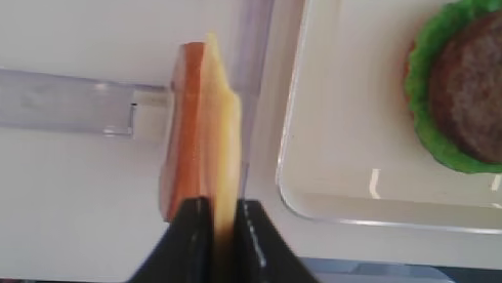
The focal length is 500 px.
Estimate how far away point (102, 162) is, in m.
0.309
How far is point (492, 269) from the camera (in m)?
0.376
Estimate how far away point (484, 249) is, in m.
0.367
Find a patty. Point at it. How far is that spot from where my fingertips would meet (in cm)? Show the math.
Where the fingertips would meet: at (223, 221), depth ≈ 12.1 cm
Patty: at (487, 78), depth ≈ 29.4 cm
Ahead = object depth - fingertip depth = 29.4 - 12.1 = 17.3 cm
Right of the fingertips ≈ 15.5 cm
Down from the fingertips ≈ -4.4 cm
Total distance = √(ahead² + right² + down²) = √(17.3² + 15.5² + (-4.4)²) = 23.6 cm
